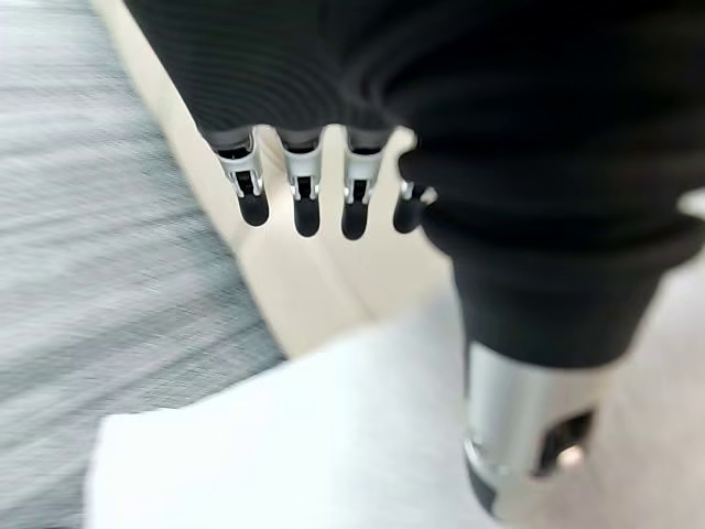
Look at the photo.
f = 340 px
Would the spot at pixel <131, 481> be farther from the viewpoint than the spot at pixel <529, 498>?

Yes.

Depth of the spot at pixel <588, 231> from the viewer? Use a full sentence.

The camera is separated from the spot at pixel <588, 231> by 67 millimeters.

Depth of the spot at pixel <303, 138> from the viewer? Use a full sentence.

By my estimate, the spot at pixel <303, 138> is 125 millimeters from the camera.

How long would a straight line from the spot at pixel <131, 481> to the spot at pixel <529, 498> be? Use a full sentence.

The distance of the spot at pixel <131, 481> from the spot at pixel <529, 498> is about 323 millimeters.

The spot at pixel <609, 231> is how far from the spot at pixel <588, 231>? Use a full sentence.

The Euclidean distance from the spot at pixel <588, 231> to the spot at pixel <609, 231> measures 4 millimeters.

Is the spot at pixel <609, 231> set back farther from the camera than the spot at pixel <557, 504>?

No.

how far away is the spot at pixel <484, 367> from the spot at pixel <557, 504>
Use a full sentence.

The spot at pixel <557, 504> and the spot at pixel <484, 367> are 119 millimeters apart.

